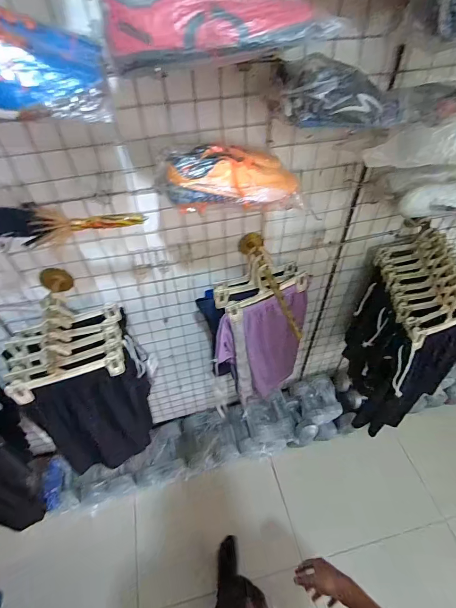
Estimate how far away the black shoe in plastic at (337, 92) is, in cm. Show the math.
Edge pixels: (274, 101), (400, 107)
Real span ≈ 20.5 cm
Apparent span = √((400 − 274)² + (107 − 101)²) = 126 px
Focal length ≈ 320 px
Distance from the camera = focal length × real span / apparent span = 320 × 20.5 / 126 = 52.1 cm
